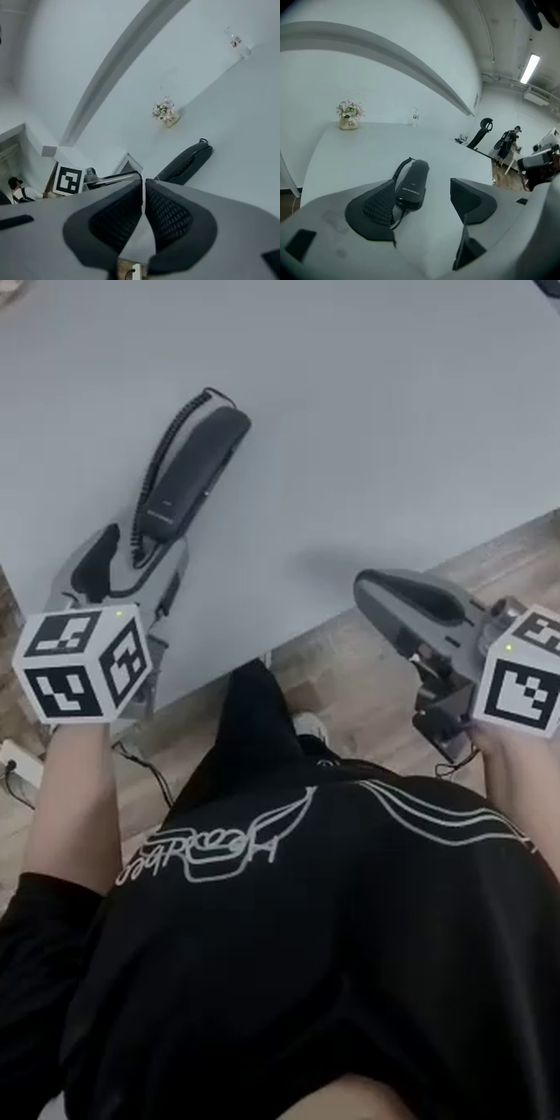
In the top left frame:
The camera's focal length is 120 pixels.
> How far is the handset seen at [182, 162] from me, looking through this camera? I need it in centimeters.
about 31.8 cm
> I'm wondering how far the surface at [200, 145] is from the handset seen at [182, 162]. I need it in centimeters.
about 6.7 cm
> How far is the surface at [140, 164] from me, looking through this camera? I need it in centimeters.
about 145.0 cm
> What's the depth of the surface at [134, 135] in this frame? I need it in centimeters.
about 127.6 cm
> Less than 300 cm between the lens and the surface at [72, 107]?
yes
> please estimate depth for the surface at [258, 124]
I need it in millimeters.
about 236 mm
